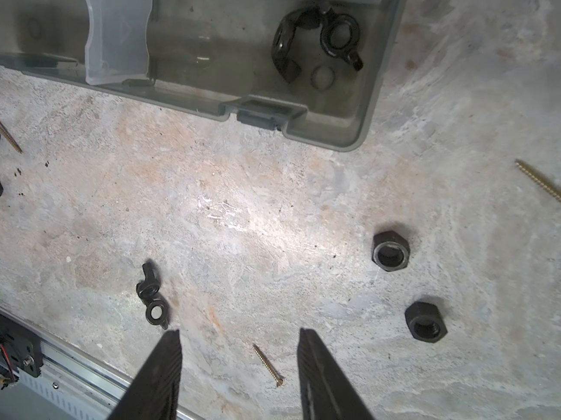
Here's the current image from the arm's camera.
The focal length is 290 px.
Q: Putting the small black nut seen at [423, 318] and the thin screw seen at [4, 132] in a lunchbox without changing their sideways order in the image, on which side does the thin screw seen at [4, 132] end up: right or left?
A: left
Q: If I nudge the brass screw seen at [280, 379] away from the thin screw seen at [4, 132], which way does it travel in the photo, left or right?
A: right
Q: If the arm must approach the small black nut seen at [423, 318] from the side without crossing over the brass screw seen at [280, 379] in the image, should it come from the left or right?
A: right
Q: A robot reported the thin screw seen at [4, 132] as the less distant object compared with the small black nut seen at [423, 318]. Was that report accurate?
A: no
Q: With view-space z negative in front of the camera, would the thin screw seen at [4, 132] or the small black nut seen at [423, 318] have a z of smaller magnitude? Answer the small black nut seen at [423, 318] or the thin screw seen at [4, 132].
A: the small black nut
